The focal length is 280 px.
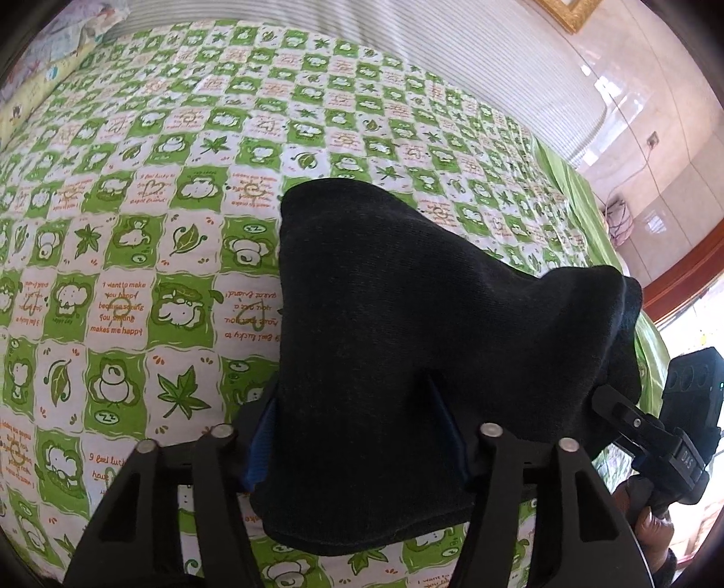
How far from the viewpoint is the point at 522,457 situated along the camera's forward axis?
0.199ft

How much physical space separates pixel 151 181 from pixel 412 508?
0.248 m

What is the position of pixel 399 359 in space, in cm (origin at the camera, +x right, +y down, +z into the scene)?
(1.6, 2.1, 10.1)

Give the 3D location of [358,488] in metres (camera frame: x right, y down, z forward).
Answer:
(0.001, 0.065, 0.082)

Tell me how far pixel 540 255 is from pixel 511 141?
300mm

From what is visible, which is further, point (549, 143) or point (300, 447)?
point (549, 143)

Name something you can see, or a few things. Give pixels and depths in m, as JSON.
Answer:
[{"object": "black pants", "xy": [407, 343], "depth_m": 0.104}, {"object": "green-and-white checked bedsheet", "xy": [136, 272], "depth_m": 0.123}]

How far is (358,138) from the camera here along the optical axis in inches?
10.07

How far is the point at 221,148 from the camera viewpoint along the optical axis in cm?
18.2

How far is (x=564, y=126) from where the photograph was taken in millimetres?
455

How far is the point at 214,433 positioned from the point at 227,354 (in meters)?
0.065

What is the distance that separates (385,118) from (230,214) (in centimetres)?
24.2

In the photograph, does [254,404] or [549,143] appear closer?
[254,404]

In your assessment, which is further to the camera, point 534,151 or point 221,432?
point 534,151

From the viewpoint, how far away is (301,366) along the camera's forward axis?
0.095 meters

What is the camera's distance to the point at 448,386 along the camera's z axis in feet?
0.342

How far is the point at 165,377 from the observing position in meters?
0.110

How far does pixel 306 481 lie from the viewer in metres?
0.084
